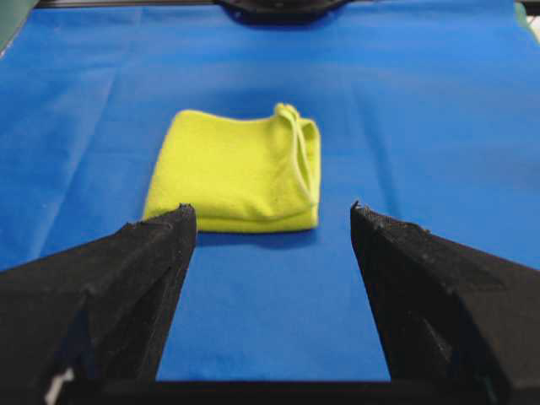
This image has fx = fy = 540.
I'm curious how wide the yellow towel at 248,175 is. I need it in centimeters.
14.5cm
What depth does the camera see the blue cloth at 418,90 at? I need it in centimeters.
60.0cm
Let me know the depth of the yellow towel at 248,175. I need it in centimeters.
45.6cm
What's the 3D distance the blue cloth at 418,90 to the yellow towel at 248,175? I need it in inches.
10.1in
